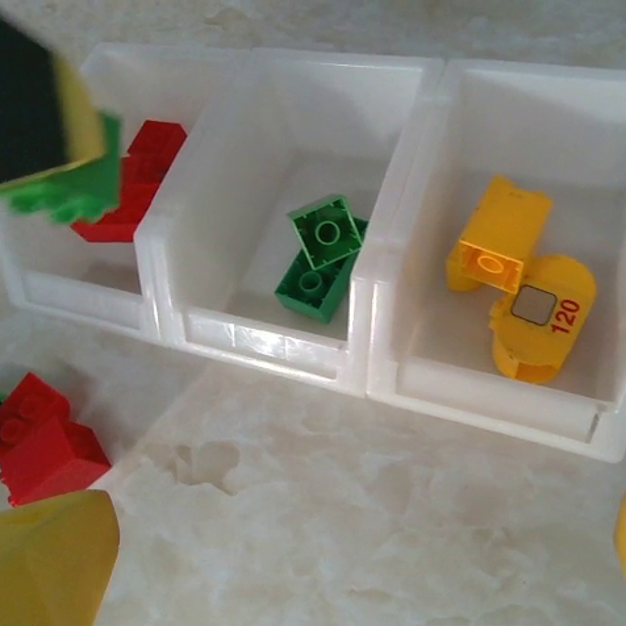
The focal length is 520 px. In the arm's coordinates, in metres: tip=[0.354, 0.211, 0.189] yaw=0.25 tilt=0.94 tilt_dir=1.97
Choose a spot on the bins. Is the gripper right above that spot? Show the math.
Bins: pixel (378, 358)
Spot straight below the gripper: (440, 560)
Gap right in the picture ≈ -0.019 m
Gap up in the picture ≈ 0.085 m
Picture right, in the arm's axes = (cos(yaw), sin(yaw)) = (cos(0.25), sin(0.25)) = (0.969, 0.247)
Picture up, in the arm's axes = (-sin(yaw), cos(yaw)) = (-0.247, 0.969)
Move = gap right · picture right + gap up · picture up = -0.019 · (0.969, 0.247) + 0.085 · (-0.247, 0.969) = (-0.039, 0.078) m
Goal = tip + move = (0.354, 0.211) + (-0.039, 0.078) = (0.315, 0.289) m
Distance to move = √((-0.039)² + 0.078²) = 0.087 m
Lined up (within 0.02 m)? 0.087 ≥ 0.02, so no
